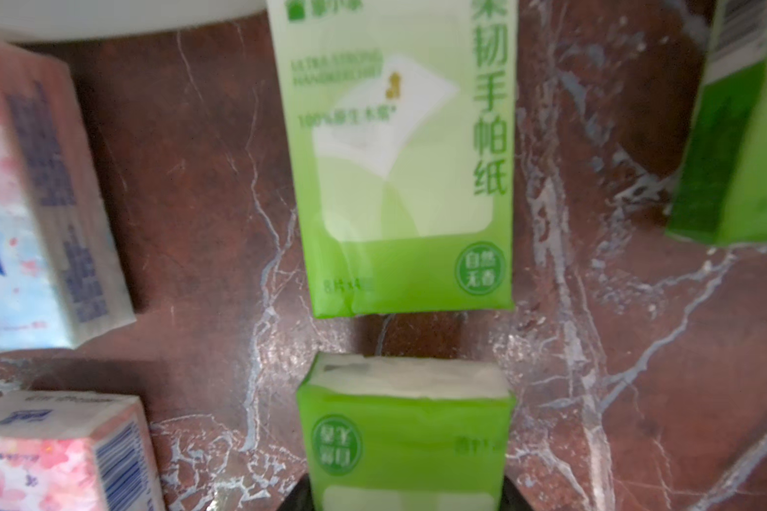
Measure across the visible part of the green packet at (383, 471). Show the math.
Physical span ≈ 4.4 cm
Edge pixels: (309, 471), (503, 471)
Span in the image = 503 - 309 = 194 px
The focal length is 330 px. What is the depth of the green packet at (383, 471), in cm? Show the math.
Distance from the camera = focal length × physical span / span in the image = 330 × 4.4 / 194 = 7.5 cm
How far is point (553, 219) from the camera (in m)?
0.105
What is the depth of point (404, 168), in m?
0.075
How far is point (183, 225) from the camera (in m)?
0.110
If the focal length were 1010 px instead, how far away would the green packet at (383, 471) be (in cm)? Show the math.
Distance from the camera = focal length × physical span / span in the image = 1010 × 4.4 / 194 = 22.9 cm
